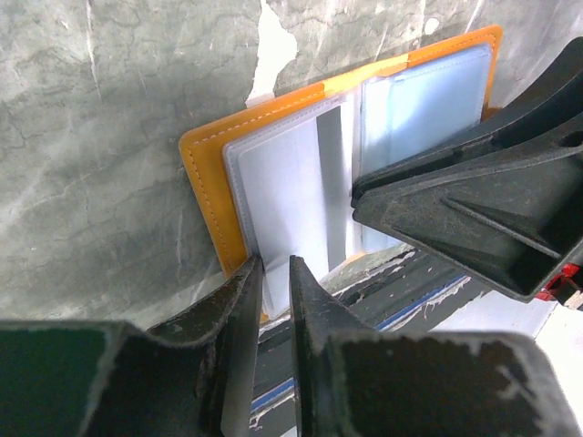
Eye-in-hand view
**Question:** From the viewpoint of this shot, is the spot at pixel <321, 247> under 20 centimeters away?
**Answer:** Yes

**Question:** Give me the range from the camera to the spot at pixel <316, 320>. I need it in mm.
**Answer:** 82 millimeters

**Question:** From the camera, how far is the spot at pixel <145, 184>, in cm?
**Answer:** 11.5 centimeters

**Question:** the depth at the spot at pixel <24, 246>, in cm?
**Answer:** 10.3 centimeters

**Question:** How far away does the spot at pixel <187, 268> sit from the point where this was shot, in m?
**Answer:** 0.141 meters

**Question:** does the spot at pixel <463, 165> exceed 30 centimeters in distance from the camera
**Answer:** No

